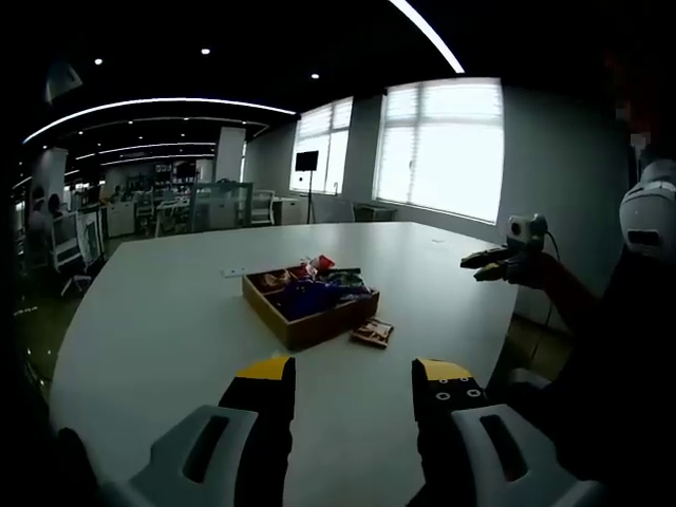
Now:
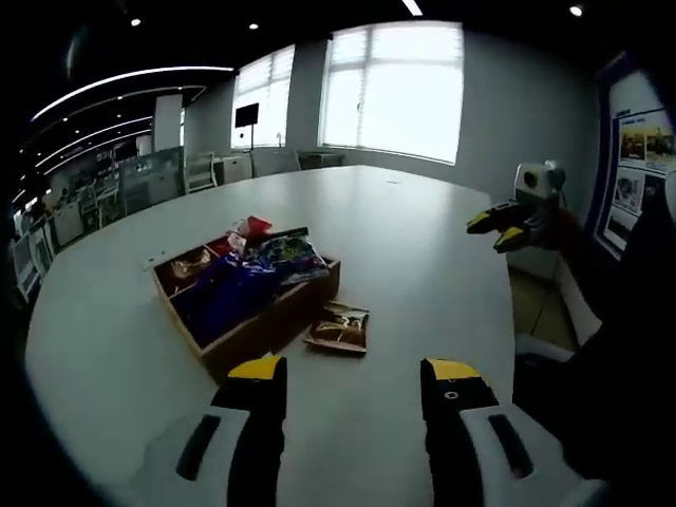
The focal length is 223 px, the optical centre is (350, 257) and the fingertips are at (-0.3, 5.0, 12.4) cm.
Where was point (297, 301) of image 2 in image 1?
[349, 310]
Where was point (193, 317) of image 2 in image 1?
[283, 305]
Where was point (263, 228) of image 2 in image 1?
[329, 265]
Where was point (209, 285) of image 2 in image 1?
[294, 291]
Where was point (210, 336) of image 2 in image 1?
[296, 316]
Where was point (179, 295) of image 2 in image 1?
[270, 293]
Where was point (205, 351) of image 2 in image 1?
[291, 323]
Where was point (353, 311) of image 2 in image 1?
[383, 324]
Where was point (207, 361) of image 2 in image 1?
[289, 331]
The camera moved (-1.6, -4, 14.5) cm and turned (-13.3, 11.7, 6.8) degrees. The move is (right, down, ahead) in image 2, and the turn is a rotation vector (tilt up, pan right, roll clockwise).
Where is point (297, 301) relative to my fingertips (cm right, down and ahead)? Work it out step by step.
In image 1: (349, 310)
Lens distortion: small
Corrected for the turn = (349, 310) rotated by (13.3, -11.7, -6.8) degrees = (307, 260)
Disparity in y = 260 - 301 = -41 px
Pixels from centre = 260 - 257 = 3 px
Depth = (focal length * move down - pixels from centre * move ahead) / disparity = (223 * (-4) - 3 * 14.5) / (-41) = (-892 - 43.5) / (-41) = -935.5 / (-41) = 22.8 cm
Right of the camera ≈ -5.6 cm
Down from the camera ≈ 4.7 cm
From the fingertips = (right, down, depth) - fingertips = (-5.6, 4.7, 22.8) - (-0.3, 5.0, 12.4) = (-5.3, -0.3, 10.4) cm
If I closed now, would that point be between the fingertips? no
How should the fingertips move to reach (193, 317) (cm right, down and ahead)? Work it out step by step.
In image 1: (283, 305)
Lens distortion: too large to triangulate
Estimated depth ≈ 17.2 cm
Right of the camera ≈ -15.3 cm
Down from the camera ≈ 5.9 cm
From the fingertips = (right, down, depth) - fingertips = (-15.3, 5.9, 17.2) - (-0.3, 5.0, 12.4) = (-15.0, 0.9, 4.8) cm
If I closed now, would that point be between the fingertips? no
